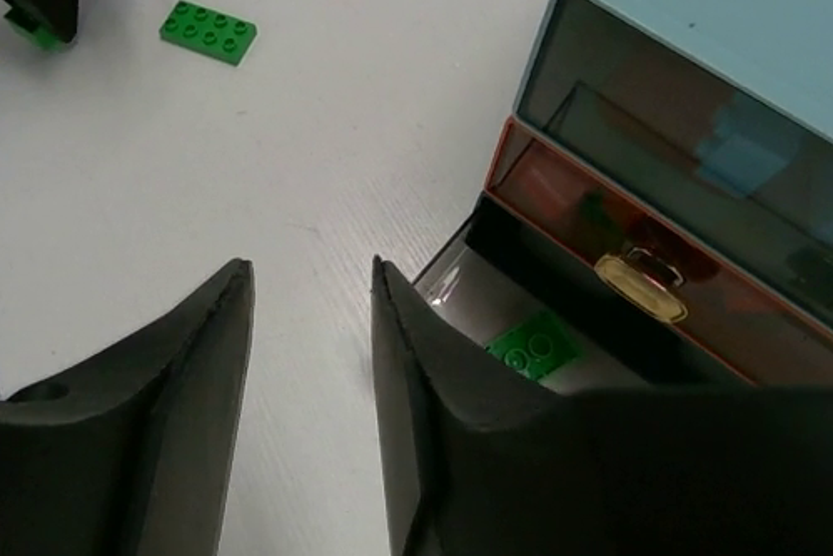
Suppose the image is cut in two down the middle and only the left piece is saved. Is the orange drawer near (775, 344) in the saved piece? Format: JSON
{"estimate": "no"}

If the camera pans left, does the orange drawer near (775, 344) leave the frame later or earlier than whatever is at the centre right now? Format: JSON
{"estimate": "earlier"}

With the gripper at the image centre, which of its sides is less likely to bump the small green plastic brick near (196, 27), right or left? Format: JSON
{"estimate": "right"}

